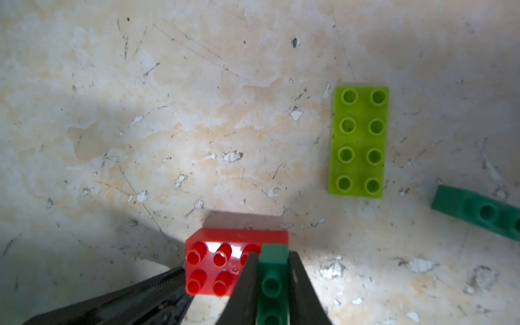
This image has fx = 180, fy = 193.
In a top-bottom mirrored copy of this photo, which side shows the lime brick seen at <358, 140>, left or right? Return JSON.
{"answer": "right"}
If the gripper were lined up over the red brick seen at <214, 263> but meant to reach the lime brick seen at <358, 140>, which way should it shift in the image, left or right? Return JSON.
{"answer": "right"}
